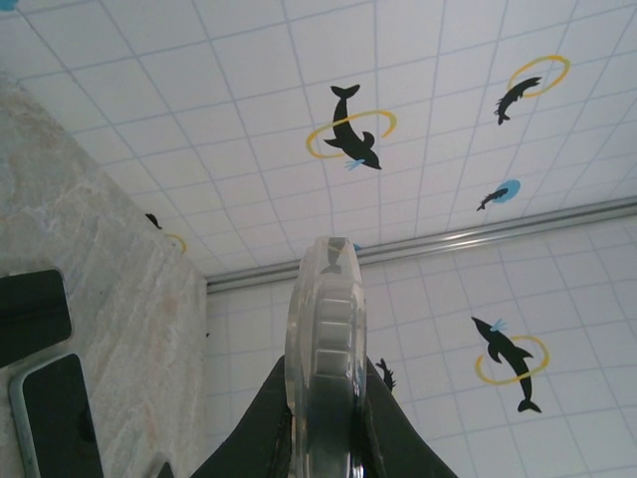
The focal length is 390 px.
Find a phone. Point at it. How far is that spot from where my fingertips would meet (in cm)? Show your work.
Where the fingertips would meet: at (322, 375), depth ≈ 9.6 cm
Phone: at (34, 311), depth ≈ 34.0 cm
Forward = object depth - fingertip depth = 34.0 - 9.6 = 24.4 cm
Right of the fingertips ≈ -25.1 cm
Down from the fingertips ≈ 2.9 cm
Distance = √(forward² + right² + down²) = √(24.4² + (-25.1)² + 2.9²) = 35.1 cm
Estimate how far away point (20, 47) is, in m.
0.381
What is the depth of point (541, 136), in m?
0.608
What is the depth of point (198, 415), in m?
0.649
